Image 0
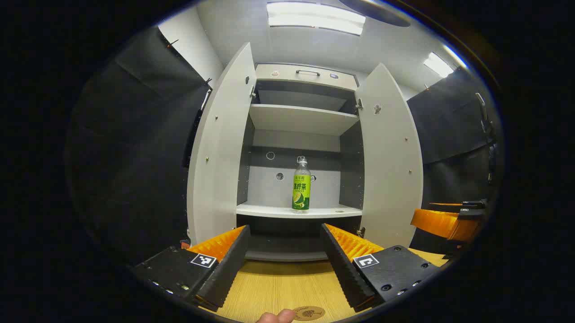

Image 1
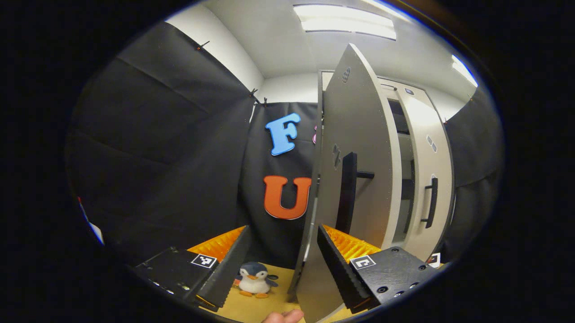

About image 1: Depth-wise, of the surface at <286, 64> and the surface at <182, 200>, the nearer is the surface at <182, 200>.
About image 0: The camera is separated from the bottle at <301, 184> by 0.456 m.
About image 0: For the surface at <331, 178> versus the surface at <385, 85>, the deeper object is the surface at <331, 178>.
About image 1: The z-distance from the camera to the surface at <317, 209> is 0.313 m.
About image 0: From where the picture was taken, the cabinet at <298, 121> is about 0.624 m away.
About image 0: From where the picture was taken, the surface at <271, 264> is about 0.479 m away.
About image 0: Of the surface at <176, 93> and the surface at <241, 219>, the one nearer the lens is the surface at <241, 219>.
